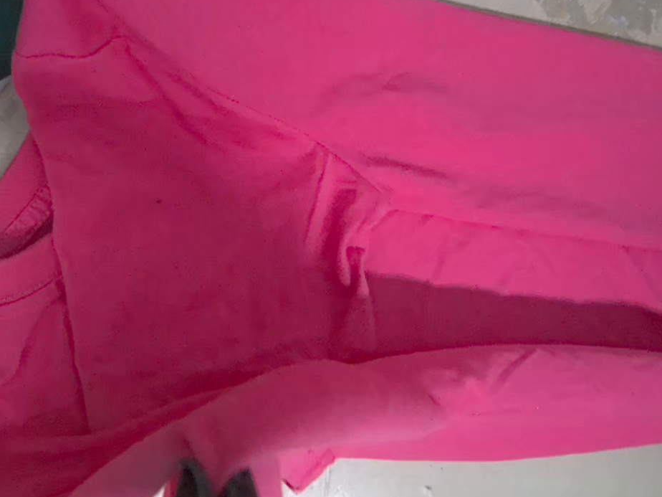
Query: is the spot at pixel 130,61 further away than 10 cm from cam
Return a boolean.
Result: True
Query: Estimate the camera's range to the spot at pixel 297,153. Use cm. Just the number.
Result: 24.8
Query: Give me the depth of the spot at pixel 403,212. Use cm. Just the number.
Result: 28.5
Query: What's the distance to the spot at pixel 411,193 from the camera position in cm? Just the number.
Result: 28.3
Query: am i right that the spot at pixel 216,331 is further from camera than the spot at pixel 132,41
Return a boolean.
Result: True
